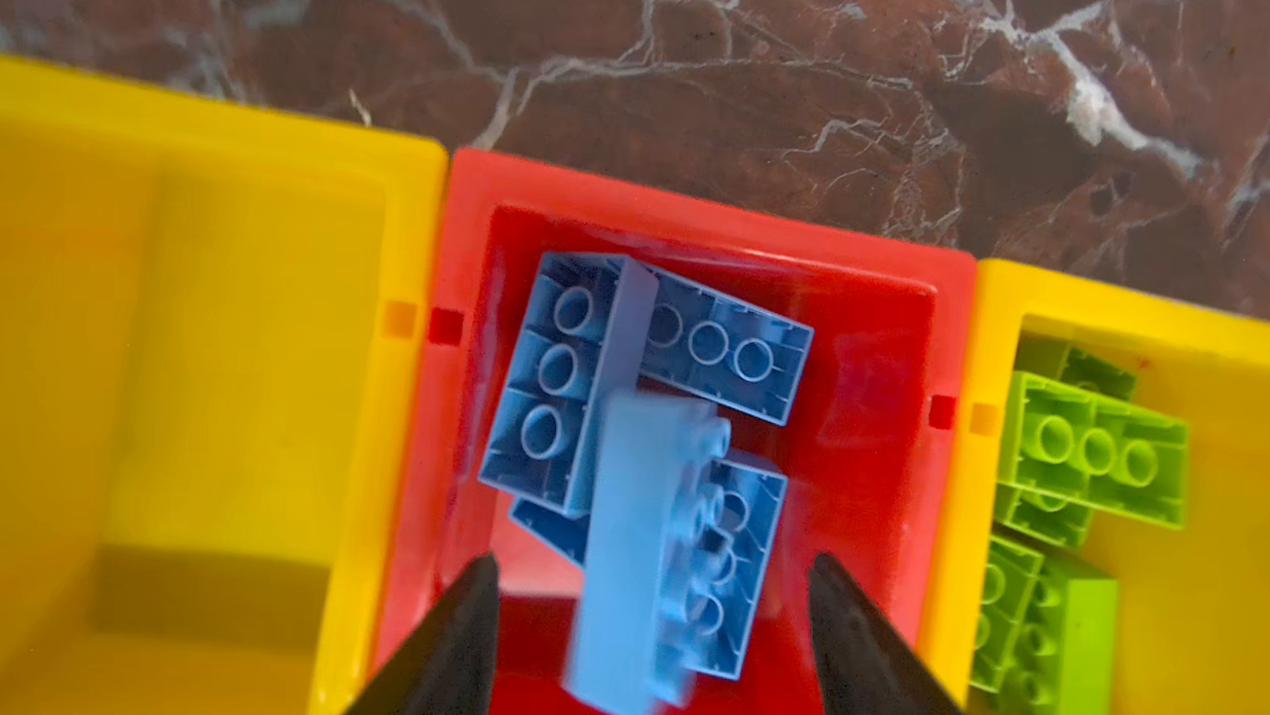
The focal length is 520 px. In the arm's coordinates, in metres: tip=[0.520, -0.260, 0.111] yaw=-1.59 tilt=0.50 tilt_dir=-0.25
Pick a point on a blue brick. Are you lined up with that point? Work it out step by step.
Blue brick: pixel (723, 349)
Spot straight below the gripper: (614, 449)
Error right in the picture ≈ 0.032 m
Error up in the picture ≈ 0.035 m
Picture right, in the arm's axes = (cos(yaw), sin(yaw)) = (cos(-1.59), sin(-1.59)) = (-0.019, -1.000)
Picture up, in the arm's axes = (-sin(yaw), cos(yaw)) = (1.000, -0.019)
Move = error right × picture right + error up × picture up = 0.032 × (-0.019, -1.000) + 0.035 × (1.000, -0.019) = (0.034, -0.033) m
Target = tip + move = (0.520, -0.260) + (0.034, -0.033) = (0.554, -0.293) m
Length of the move = √(0.034² + (-0.033)²) = 0.047 m
Lined up (within 0.02 m)? 0.047 ≥ 0.02, so no
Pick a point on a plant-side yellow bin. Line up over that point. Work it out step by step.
Plant-side yellow bin: pixel (176, 257)
Spot straight below the gripper: (614, 449)
Error right in the picture ≈ -0.143 m
Error up in the picture ≈ 0.064 m
Picture right, in the arm's axes = (cos(yaw), sin(yaw)) = (cos(-1.59), sin(-1.59)) = (-0.019, -1.000)
Picture up, in the arm's axes = (-sin(yaw), cos(yaw)) = (1.000, -0.019)
Move = error right × picture right + error up × picture up = -0.143 × (-0.019, -1.000) + 0.064 × (1.000, -0.019) = (0.067, 0.142) m
Target = tip + move = (0.520, -0.260) + (0.067, 0.142) = (0.587, -0.118) m
Length of the move = √(0.067² + 0.142²) = 0.157 m
Lined up to begin with (within 0.02 m)? 0.157 ≥ 0.02, so no
